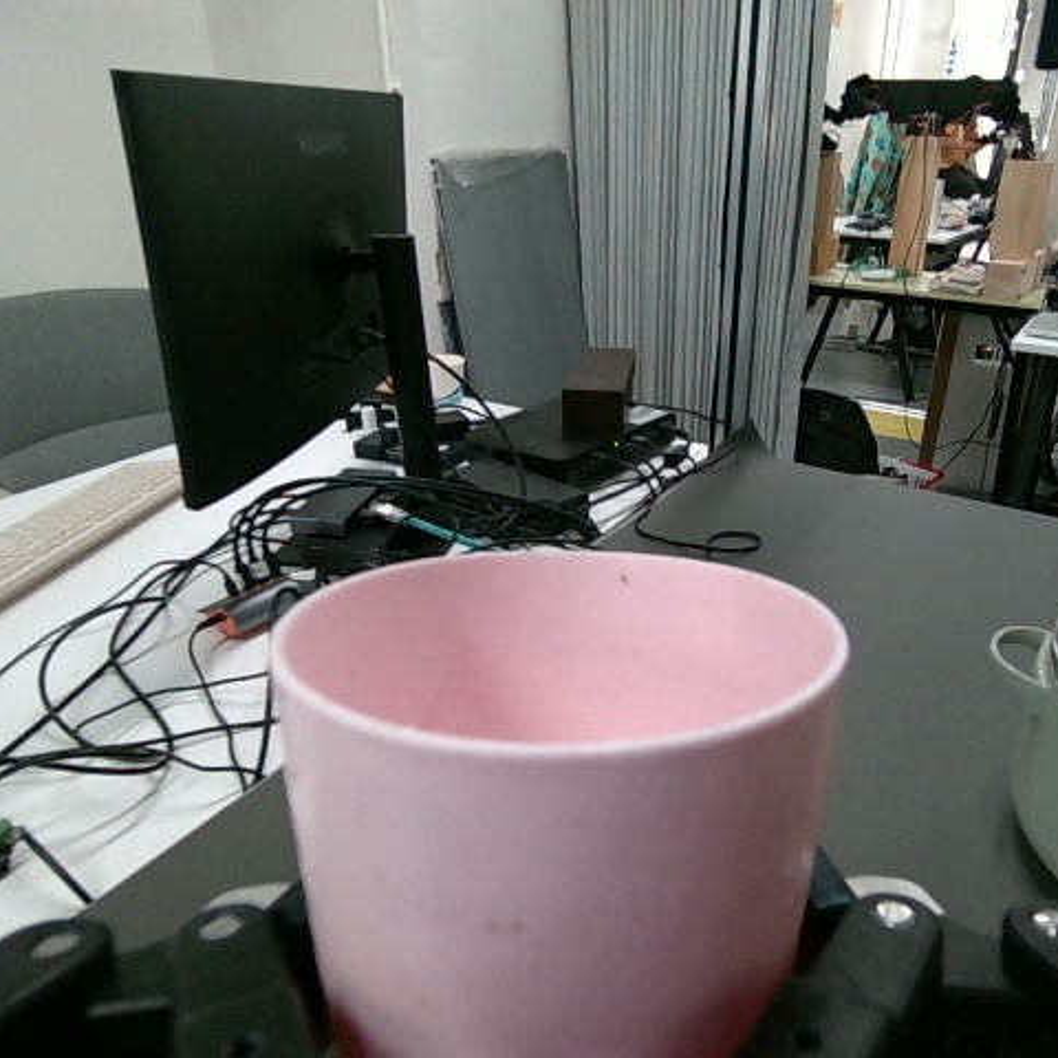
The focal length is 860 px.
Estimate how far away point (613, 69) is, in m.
2.26
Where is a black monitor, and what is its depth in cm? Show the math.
Location: (267, 186)
Opposite edges: (256, 84), (303, 442)
Apparent size = sqrt((303 - 256)^2 + (442 - 84)^2) = 361 px
True size ≈ 31.3 cm
Distance from the camera = focal length * true size / apparent size = 860 * 31.3 / 361 = 74.6 cm
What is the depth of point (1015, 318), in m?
2.31
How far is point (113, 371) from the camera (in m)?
1.66
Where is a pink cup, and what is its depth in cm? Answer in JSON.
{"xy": [556, 754], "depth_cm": 7.5}
